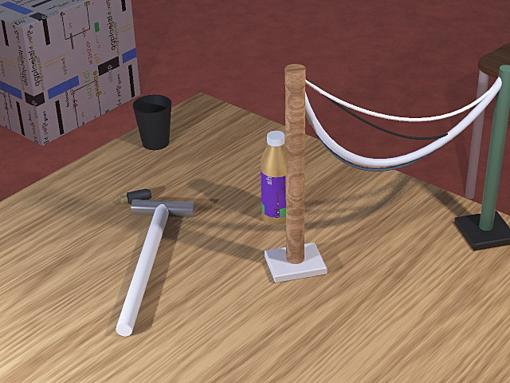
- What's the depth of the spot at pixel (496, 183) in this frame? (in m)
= 1.60
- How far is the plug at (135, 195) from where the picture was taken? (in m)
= 1.76
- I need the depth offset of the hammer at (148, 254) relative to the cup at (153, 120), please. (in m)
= -0.27
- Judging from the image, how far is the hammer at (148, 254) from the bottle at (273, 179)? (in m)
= 0.25
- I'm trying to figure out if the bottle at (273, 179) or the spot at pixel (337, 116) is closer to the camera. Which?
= bottle at (273, 179)
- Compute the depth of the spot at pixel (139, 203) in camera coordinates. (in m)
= 1.73
